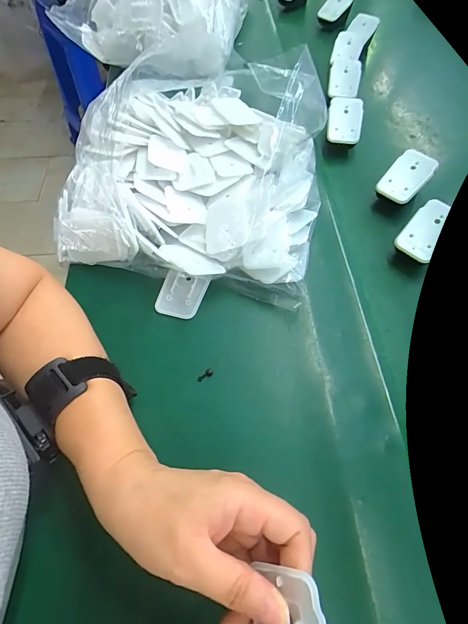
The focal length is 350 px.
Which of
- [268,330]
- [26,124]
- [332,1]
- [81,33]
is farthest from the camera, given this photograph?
[26,124]

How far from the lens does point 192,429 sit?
0.290 m

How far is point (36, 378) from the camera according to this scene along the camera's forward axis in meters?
0.237

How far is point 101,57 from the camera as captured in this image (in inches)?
21.39

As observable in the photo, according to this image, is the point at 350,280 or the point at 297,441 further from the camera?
the point at 350,280

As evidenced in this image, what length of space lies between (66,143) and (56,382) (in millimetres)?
1584

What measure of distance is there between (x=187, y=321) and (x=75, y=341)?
0.106 metres

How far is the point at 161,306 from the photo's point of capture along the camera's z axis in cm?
34.2

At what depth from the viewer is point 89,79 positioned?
43.93 inches

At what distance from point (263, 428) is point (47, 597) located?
189 mm

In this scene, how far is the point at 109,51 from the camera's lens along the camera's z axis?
529mm

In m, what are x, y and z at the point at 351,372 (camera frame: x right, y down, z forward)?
(0.103, 0.053, 0.302)

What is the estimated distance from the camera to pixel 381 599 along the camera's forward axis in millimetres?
226

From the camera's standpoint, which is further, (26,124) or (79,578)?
(26,124)

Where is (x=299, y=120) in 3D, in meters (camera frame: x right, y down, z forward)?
(0.078, -0.224, 0.407)

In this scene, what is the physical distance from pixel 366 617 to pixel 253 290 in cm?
25.6

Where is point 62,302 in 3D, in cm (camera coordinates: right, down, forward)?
(-13.9, -0.8, 28.1)

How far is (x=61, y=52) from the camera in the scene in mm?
1134

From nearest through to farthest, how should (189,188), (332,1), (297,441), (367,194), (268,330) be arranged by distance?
(297,441) < (268,330) < (189,188) < (367,194) < (332,1)

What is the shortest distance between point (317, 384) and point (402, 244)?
0.171m

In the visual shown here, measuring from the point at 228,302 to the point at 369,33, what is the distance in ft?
1.696

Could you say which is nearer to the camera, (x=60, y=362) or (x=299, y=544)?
(x=299, y=544)

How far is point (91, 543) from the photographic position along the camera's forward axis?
0.254 meters
